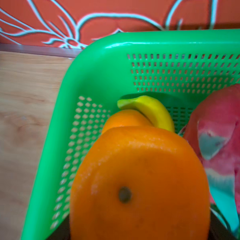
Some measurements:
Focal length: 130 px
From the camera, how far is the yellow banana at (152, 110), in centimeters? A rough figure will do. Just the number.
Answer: 19
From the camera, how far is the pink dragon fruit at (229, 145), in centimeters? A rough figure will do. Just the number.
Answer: 10
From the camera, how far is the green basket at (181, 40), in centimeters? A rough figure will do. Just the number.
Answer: 13
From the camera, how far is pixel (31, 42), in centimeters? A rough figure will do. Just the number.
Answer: 35
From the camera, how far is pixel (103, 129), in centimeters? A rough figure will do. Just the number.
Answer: 19
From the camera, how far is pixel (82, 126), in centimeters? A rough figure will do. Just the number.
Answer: 17
